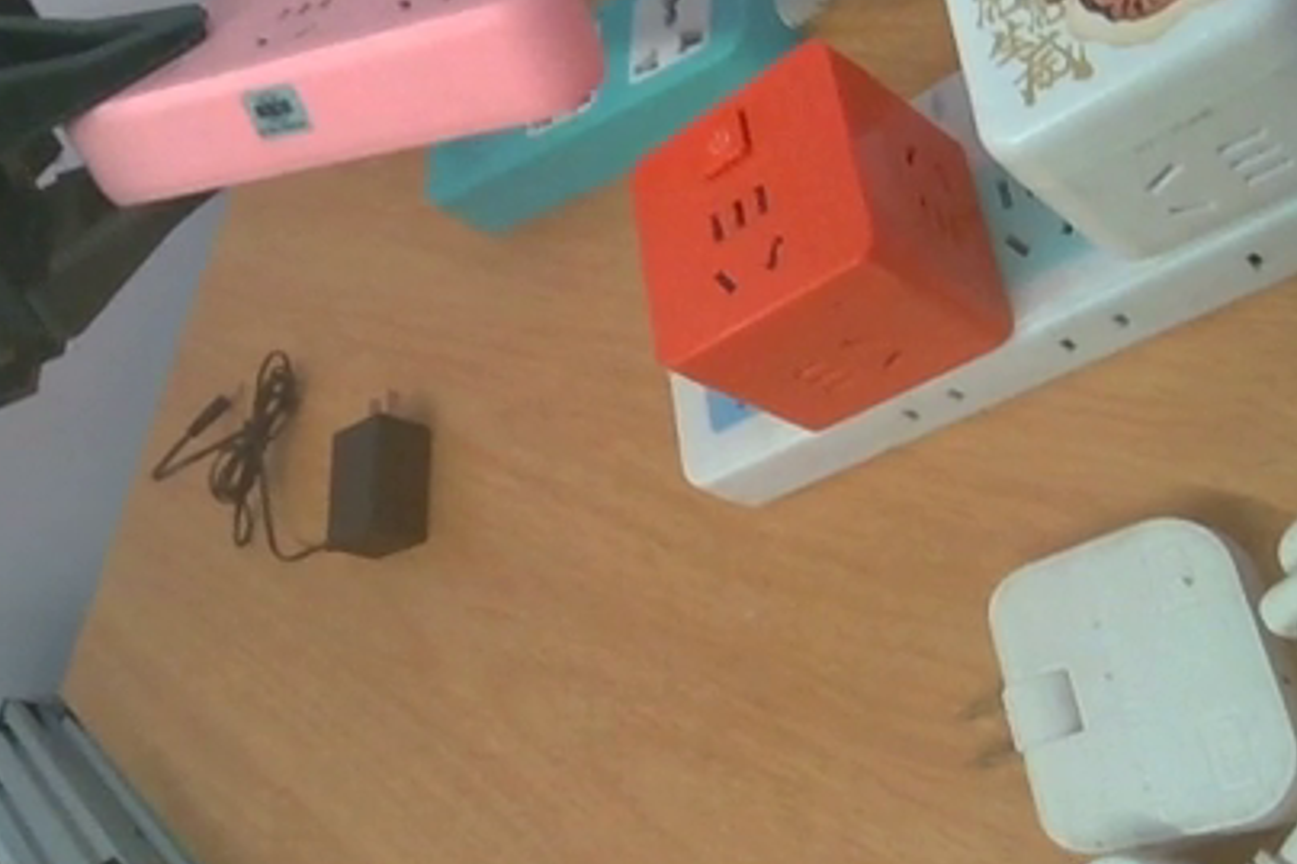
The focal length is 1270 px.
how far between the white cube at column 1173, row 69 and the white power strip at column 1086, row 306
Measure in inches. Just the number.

2.9

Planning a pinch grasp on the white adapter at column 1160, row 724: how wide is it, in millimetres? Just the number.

56

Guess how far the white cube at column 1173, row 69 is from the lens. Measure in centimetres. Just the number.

21.2

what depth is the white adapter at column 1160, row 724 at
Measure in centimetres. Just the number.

25.6

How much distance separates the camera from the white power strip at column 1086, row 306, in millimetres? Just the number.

277

